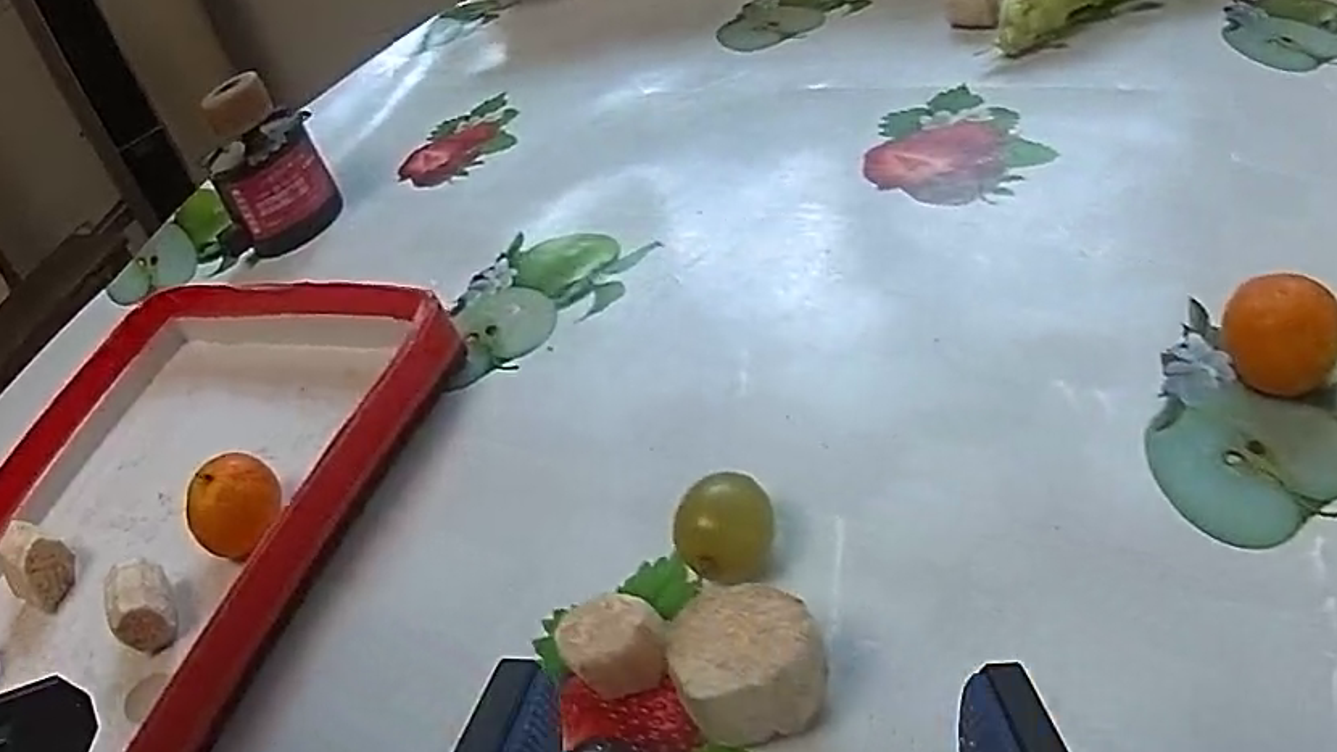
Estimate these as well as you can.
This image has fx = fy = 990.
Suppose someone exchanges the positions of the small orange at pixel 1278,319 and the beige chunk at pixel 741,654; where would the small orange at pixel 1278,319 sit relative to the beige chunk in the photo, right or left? left
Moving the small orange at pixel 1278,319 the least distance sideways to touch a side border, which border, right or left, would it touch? right
